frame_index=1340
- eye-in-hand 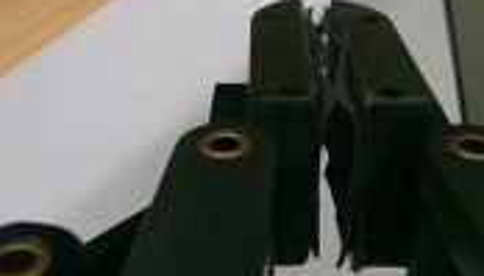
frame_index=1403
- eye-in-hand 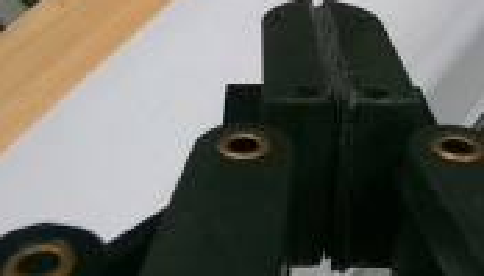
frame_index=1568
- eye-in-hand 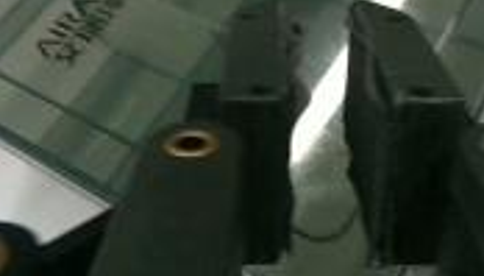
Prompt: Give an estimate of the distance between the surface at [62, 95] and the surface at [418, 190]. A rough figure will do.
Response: 4in

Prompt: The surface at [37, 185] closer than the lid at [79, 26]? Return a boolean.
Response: False

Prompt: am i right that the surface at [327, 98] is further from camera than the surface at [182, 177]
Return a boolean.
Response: True

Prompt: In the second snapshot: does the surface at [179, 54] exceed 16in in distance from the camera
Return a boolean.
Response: False

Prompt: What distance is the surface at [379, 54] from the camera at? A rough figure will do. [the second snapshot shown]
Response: 4in

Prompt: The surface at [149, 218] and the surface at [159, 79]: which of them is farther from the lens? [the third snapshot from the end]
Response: The surface at [159, 79]

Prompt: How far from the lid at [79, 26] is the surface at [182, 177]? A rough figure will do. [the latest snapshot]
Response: 4in

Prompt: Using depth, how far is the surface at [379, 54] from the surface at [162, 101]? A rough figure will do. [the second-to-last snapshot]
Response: 8in

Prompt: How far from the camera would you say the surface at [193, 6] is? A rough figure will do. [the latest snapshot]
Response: 8in

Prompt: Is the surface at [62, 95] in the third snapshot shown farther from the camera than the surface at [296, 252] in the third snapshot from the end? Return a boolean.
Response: True

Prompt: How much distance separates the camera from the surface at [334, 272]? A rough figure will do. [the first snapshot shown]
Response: 7in

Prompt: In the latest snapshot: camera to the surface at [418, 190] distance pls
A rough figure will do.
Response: 3in

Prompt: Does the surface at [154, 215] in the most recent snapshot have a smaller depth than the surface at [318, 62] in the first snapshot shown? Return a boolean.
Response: True

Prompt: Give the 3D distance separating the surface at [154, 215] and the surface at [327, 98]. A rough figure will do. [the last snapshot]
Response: 5in

